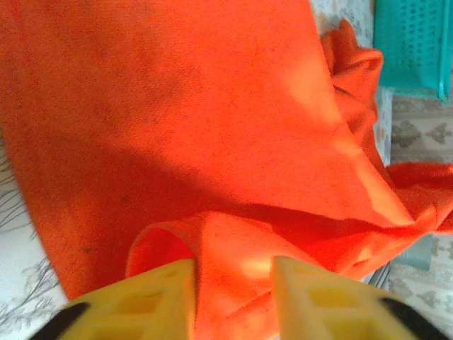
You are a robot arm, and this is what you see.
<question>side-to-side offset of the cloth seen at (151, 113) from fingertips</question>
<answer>0.041 m left</answer>
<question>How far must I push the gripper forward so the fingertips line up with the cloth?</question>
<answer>0.067 m</answer>
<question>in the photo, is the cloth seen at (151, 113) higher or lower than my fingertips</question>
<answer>Higher</answer>
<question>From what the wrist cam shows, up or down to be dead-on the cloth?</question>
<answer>Up</answer>
